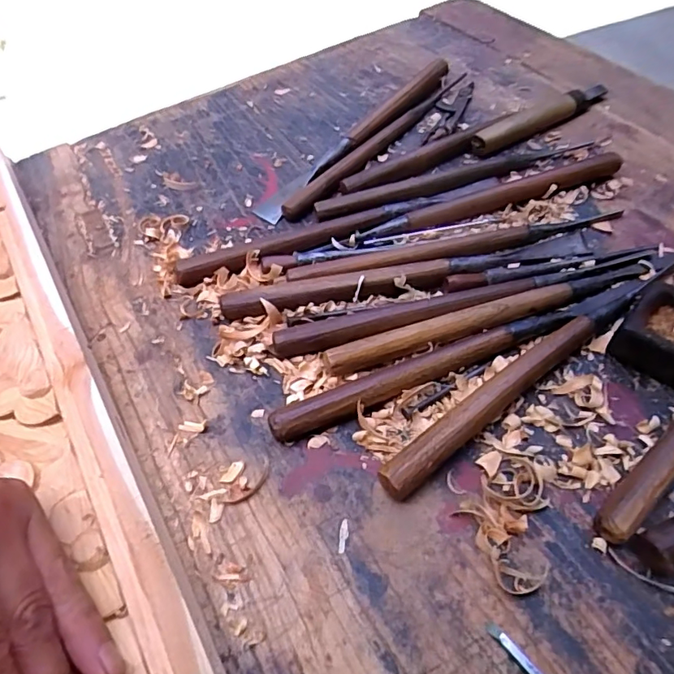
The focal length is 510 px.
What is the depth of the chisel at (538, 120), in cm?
43.8
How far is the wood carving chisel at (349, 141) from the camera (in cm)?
45.3
